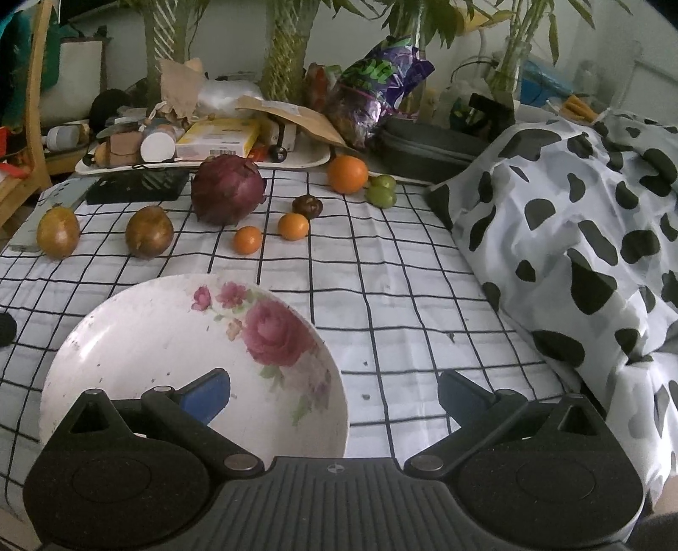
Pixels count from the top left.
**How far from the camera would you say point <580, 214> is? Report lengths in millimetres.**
The camera is 310 mm from point <580, 214>.

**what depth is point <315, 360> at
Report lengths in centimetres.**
Depth: 20.2 cm.

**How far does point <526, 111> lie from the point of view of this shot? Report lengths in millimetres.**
It's roughly 412 mm from the lens.

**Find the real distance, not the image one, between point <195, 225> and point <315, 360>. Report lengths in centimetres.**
About 21.6 cm, straight-line.

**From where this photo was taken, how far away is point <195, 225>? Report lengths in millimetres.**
That's 318 mm.

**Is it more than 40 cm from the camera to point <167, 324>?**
No

